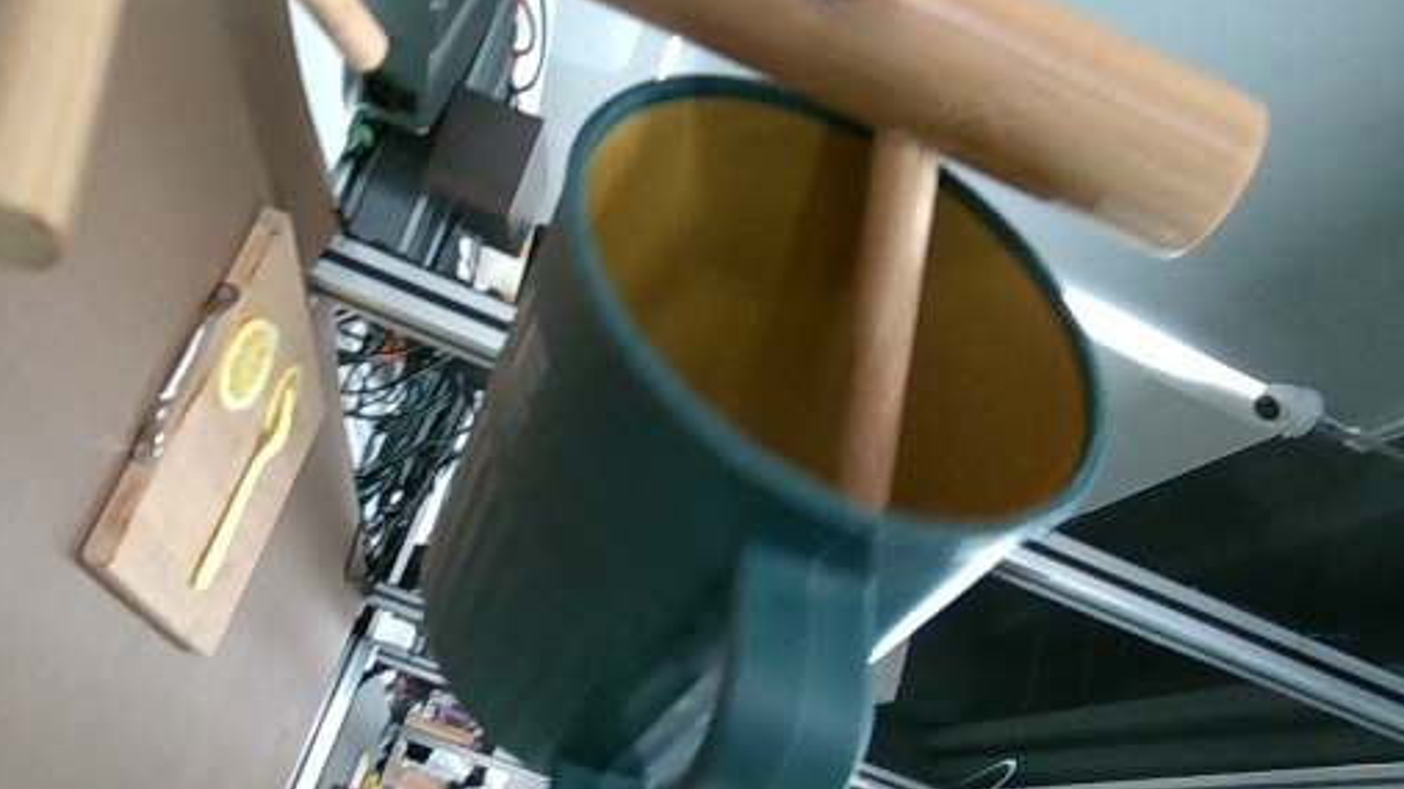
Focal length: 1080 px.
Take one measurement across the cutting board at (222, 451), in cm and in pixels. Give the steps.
Actual size ≈ 24.4 cm
Opposite edges: (142, 612), (304, 288)
Size in the image = sqrt((304 - 142)^2 + (612 - 288)^2) = 362 px
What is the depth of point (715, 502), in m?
0.131
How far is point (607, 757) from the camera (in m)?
0.176
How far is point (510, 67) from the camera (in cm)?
99.3
